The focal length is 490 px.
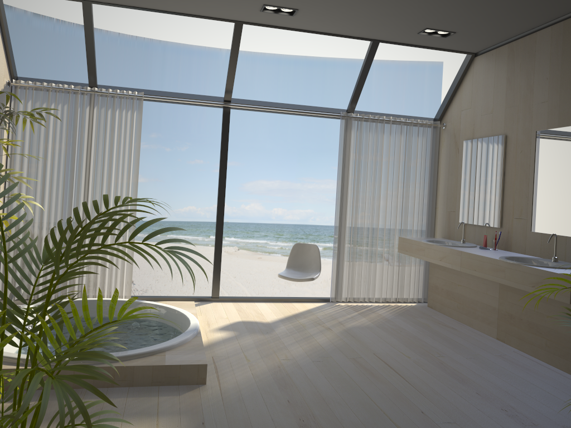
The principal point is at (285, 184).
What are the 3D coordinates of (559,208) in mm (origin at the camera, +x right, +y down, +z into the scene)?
(2186, 194, 3938)

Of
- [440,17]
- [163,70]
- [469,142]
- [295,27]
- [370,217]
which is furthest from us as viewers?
[163,70]

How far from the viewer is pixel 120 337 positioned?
376cm

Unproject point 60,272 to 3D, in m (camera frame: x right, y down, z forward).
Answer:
(-2.16, 0.85, 4.74)

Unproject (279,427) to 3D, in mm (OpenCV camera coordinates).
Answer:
(-33, 1241, 2515)

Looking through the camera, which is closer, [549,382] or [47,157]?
[549,382]

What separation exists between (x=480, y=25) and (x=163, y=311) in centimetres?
371

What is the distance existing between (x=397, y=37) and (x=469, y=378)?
3.09 meters

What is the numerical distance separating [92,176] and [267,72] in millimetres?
11426

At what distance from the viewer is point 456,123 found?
5428 millimetres

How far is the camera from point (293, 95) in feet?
51.5

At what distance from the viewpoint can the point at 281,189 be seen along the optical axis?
15.7 metres

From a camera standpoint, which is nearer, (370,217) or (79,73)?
(370,217)

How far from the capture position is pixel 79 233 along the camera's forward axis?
5.07 feet

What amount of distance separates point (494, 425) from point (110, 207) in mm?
3730

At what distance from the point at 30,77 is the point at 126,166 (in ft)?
33.0

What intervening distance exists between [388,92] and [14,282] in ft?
42.7

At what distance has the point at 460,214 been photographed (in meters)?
5.22

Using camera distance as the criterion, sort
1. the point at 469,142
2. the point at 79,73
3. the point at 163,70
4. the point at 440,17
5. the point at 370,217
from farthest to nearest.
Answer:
the point at 163,70
the point at 79,73
the point at 370,217
the point at 469,142
the point at 440,17

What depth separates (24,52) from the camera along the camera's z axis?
13.0m

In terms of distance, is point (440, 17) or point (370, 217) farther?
point (370, 217)

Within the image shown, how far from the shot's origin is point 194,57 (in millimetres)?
15254

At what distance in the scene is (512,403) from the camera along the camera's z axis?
118 inches
